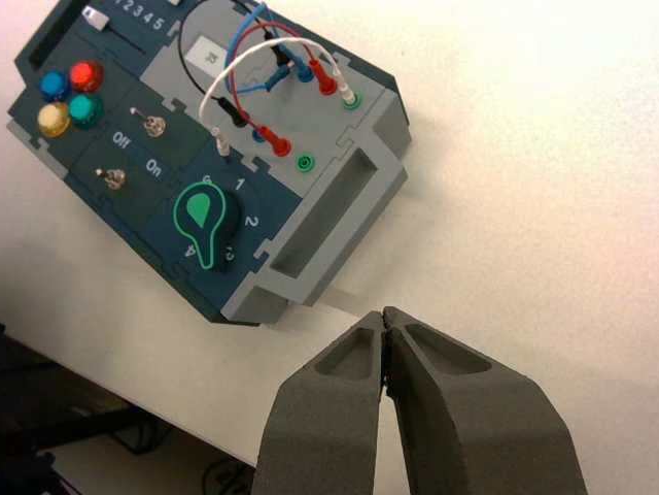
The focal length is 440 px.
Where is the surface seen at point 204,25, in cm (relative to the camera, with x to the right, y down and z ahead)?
(-10.7, -19.2, 38.2)

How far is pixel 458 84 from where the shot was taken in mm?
385

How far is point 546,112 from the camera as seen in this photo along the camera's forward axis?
35.5cm

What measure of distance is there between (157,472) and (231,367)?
27.3cm

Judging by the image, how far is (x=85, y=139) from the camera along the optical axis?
1.304ft

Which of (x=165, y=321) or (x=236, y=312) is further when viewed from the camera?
(x=165, y=321)

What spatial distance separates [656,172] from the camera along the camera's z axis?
12.53 inches

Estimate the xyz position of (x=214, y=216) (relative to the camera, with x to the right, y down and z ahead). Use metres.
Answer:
(-0.079, -0.022, 0.309)

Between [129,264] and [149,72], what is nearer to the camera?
[149,72]

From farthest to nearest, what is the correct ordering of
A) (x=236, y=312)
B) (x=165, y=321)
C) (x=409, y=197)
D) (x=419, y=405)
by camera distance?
(x=165, y=321)
(x=409, y=197)
(x=236, y=312)
(x=419, y=405)

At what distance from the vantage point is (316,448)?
7.0 centimetres

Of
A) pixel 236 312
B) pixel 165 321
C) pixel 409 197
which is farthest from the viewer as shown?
pixel 165 321

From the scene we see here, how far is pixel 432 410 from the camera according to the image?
0.08m

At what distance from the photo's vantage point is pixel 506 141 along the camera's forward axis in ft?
1.18

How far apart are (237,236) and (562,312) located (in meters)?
0.25

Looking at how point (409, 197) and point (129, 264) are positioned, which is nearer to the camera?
point (409, 197)

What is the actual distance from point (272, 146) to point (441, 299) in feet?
0.58

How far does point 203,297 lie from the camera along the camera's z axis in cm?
32.3

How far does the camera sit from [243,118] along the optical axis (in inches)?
13.17

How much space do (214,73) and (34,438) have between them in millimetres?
481

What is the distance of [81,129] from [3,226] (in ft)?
0.70

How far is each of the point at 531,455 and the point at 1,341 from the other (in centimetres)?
60.5

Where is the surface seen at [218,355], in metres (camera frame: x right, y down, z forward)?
(-0.099, 0.098, 0.404)
